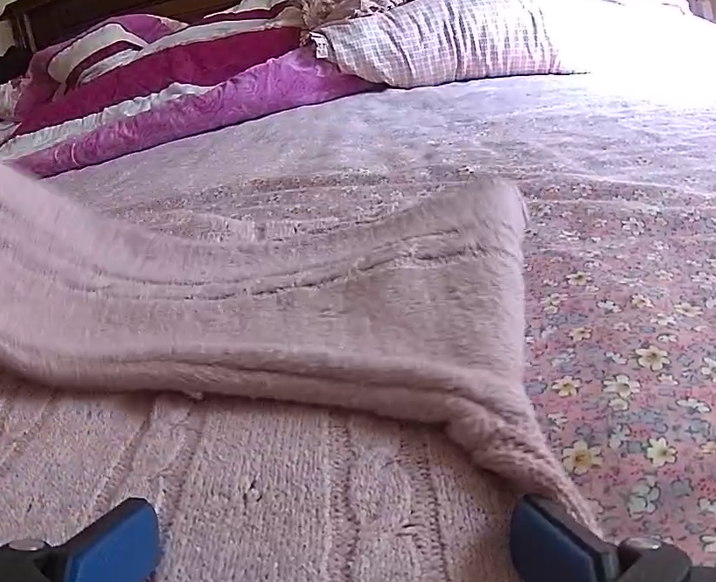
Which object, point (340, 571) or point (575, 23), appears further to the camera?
point (575, 23)

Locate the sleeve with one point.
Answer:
(195,300)

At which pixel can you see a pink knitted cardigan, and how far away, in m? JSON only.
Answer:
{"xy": [317, 509], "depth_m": 0.155}

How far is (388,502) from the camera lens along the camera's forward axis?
15.3 cm

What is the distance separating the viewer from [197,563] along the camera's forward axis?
144mm

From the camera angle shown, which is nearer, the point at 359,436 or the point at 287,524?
the point at 287,524

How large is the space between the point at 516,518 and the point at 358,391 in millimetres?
73

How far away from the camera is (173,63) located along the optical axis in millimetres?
1577

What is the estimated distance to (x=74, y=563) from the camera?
0.302ft

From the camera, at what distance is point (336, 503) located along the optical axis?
15.7 cm

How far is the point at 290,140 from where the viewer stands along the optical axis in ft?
2.644

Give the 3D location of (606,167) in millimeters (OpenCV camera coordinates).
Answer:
(178, -92, 442)

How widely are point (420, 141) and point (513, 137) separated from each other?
94 mm

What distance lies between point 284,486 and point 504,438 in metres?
0.059

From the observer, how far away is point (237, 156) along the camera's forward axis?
0.766 meters

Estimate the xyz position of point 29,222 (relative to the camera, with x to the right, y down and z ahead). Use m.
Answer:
(-0.127, -0.029, 0.230)

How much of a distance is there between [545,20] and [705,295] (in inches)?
42.83

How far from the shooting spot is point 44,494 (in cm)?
17.5

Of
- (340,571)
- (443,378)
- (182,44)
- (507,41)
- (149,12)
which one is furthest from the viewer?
(149,12)
